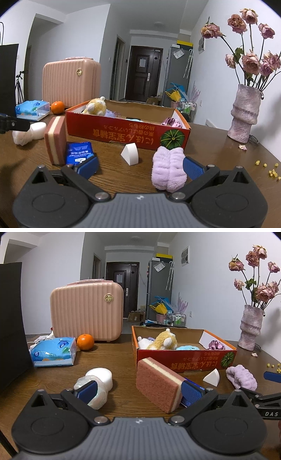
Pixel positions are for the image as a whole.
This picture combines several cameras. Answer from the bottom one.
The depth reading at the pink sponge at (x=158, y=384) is 21.6 cm.
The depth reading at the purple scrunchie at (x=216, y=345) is 41.2 cm.
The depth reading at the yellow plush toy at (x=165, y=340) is 31.1 cm.
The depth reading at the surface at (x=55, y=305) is 42.2 cm.
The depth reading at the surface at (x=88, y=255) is 228.4 cm.
